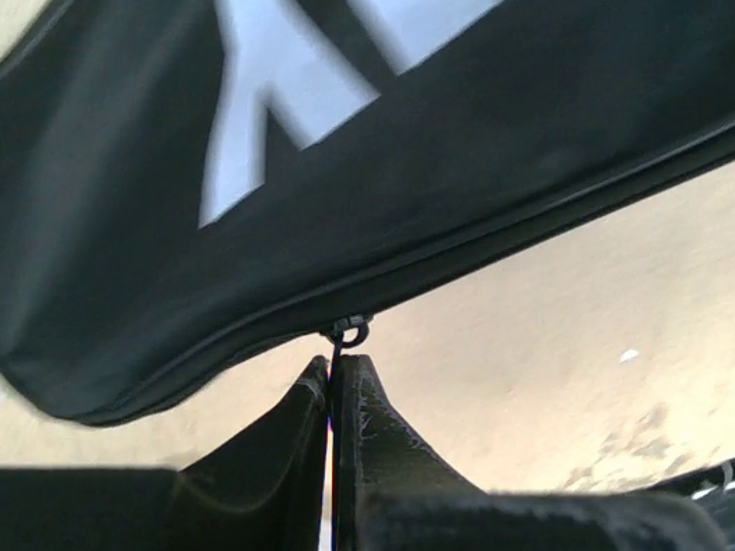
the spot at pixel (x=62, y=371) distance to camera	21 centimetres
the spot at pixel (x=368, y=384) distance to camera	13 centimetres
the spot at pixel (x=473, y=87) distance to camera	18 centimetres
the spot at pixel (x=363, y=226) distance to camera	20 centimetres
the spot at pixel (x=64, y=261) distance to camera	19 centimetres
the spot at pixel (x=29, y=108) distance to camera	17 centimetres
